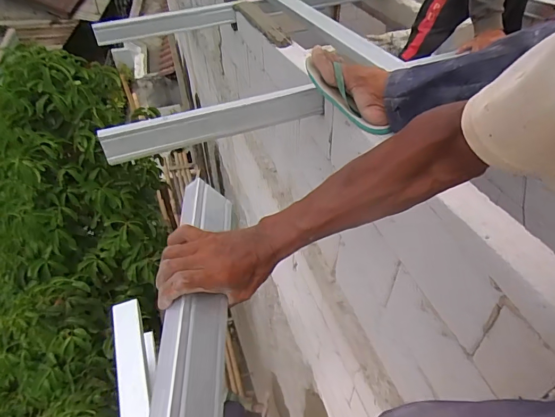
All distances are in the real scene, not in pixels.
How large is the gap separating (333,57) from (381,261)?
500mm

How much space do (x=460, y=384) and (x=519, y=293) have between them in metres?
0.272

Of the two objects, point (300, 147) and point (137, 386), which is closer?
point (137, 386)

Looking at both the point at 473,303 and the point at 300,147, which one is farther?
the point at 300,147

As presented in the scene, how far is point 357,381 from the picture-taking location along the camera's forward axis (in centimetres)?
141.8

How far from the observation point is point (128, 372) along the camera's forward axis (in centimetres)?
47.0

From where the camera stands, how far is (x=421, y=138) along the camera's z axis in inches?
15.34

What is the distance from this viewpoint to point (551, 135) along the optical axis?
0.282 m

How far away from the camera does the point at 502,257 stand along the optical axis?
1.847 feet

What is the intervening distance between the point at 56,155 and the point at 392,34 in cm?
226.0

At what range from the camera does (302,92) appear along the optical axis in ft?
3.329

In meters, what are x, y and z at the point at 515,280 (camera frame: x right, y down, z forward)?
(0.327, 0.099, 0.549)

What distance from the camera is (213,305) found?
0.494m

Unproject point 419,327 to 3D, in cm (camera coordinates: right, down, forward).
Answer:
(29.8, 24.9, 83.8)

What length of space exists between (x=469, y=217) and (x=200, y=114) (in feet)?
2.062

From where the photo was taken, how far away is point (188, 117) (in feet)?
3.108

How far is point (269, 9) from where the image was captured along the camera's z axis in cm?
171.9

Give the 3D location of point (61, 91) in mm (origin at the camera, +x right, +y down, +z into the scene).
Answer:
(-1374, -744, 2552)

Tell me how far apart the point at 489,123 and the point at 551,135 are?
4.6cm

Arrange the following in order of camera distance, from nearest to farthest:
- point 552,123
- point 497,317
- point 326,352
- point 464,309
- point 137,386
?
point 552,123
point 137,386
point 497,317
point 464,309
point 326,352

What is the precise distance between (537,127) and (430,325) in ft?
1.990

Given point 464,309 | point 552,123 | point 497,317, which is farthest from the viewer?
point 464,309

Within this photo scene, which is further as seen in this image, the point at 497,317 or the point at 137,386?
the point at 497,317
